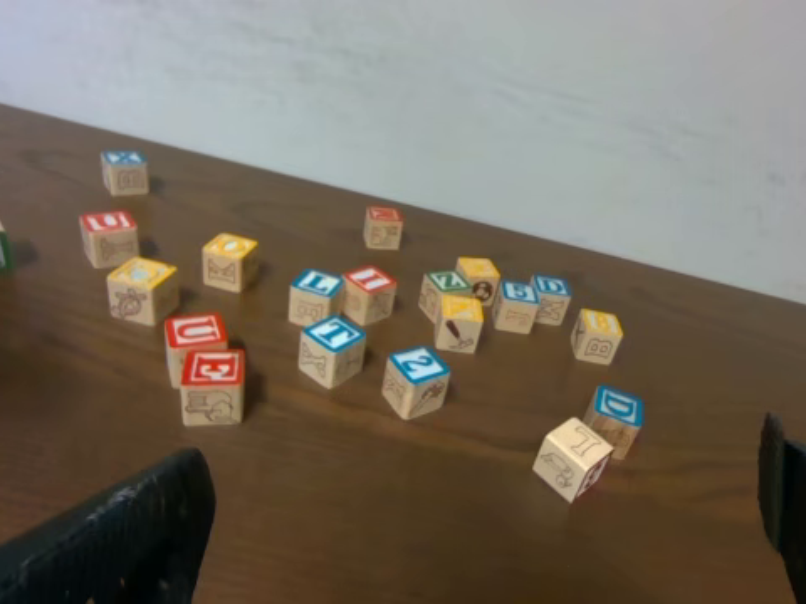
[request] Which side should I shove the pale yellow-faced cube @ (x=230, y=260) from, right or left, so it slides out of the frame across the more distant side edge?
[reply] left
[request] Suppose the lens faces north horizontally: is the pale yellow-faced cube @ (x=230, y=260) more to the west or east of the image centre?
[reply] west
